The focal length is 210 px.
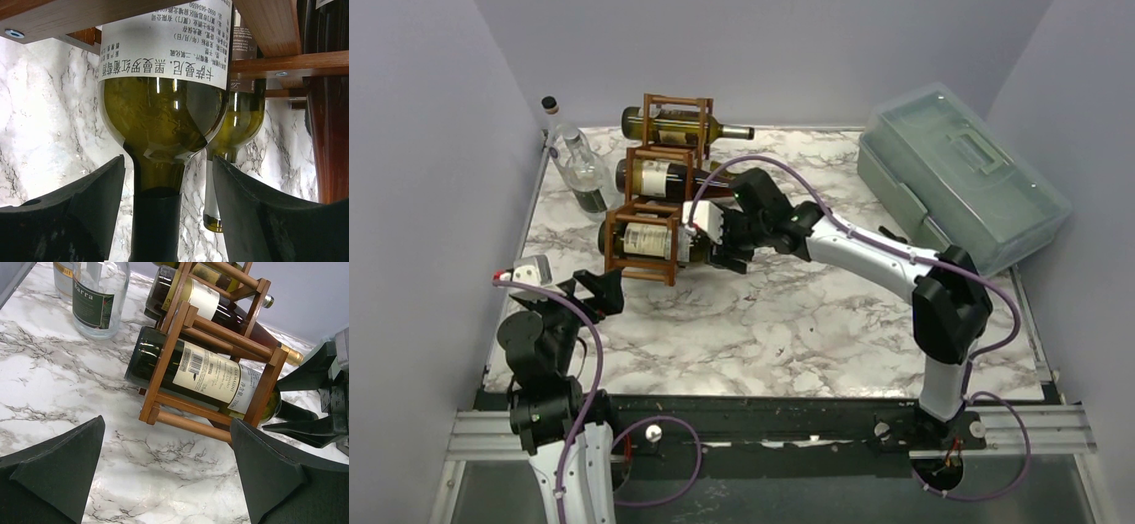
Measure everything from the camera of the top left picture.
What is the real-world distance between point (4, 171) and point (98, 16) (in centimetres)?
24.1

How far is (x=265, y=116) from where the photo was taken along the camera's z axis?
1.045 ft

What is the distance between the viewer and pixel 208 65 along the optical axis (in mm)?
95

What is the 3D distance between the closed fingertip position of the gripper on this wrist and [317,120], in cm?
12.8

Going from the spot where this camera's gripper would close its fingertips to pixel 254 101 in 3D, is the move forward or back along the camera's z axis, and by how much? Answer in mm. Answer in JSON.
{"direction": "forward", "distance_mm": 41}

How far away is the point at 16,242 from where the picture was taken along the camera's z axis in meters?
0.055

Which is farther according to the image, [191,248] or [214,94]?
[191,248]

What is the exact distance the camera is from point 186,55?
0.297 ft

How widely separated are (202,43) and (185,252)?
0.932ft

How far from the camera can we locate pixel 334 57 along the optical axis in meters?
0.119

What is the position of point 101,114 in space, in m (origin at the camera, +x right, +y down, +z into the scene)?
(-0.041, -0.010, 0.118)

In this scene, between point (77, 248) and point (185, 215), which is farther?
point (185, 215)

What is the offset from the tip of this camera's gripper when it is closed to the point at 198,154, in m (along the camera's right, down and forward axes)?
(0.036, 0.011, 0.144)

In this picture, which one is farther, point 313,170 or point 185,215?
point 313,170

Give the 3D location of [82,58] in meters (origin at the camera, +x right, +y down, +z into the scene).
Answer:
(-0.111, -0.088, 0.253)

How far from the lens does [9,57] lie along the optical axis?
0.233 meters

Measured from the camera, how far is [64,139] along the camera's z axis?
0.819 ft

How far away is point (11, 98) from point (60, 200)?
221mm

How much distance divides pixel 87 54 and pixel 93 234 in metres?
0.222

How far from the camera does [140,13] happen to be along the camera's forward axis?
0.079 meters

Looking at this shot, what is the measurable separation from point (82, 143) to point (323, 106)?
0.247 m

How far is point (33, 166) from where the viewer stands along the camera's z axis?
9.54 inches

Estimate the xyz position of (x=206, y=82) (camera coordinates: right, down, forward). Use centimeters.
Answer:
(1.3, -2.2, 9.5)

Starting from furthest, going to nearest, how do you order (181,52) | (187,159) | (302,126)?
(302,126) → (187,159) → (181,52)

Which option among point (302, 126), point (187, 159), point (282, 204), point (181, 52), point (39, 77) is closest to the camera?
point (282, 204)

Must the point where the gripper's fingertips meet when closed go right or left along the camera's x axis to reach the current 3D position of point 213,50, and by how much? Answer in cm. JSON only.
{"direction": "right", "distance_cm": 2.2}

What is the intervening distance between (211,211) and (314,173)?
0.241 m
